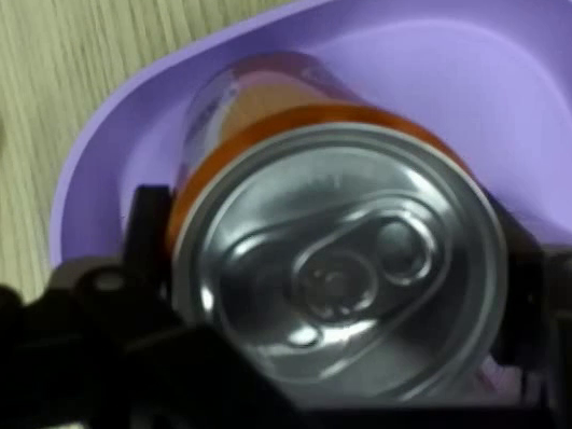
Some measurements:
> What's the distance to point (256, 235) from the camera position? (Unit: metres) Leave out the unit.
0.142
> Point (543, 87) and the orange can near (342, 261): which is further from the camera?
point (543, 87)
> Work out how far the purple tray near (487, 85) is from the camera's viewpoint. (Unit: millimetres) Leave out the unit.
258
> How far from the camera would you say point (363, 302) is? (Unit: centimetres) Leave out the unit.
14.7
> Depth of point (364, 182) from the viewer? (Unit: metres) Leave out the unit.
0.142
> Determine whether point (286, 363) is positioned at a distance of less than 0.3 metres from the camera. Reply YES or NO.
YES.
